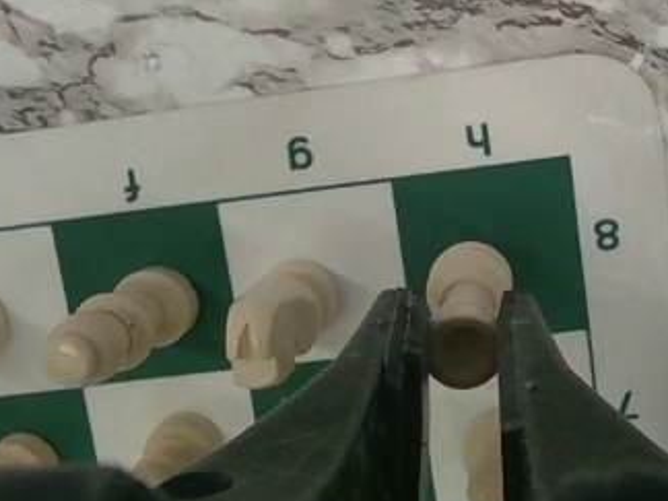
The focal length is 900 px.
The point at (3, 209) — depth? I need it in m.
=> Looks like 0.207 meters.
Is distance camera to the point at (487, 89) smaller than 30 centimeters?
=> yep
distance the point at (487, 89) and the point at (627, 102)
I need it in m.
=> I get 0.029 meters.
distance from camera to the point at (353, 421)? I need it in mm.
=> That's 91 millimeters.
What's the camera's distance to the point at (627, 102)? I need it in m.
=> Roughly 0.172 meters from the viewpoint.
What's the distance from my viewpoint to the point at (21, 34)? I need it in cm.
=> The depth is 19.9 centimeters.
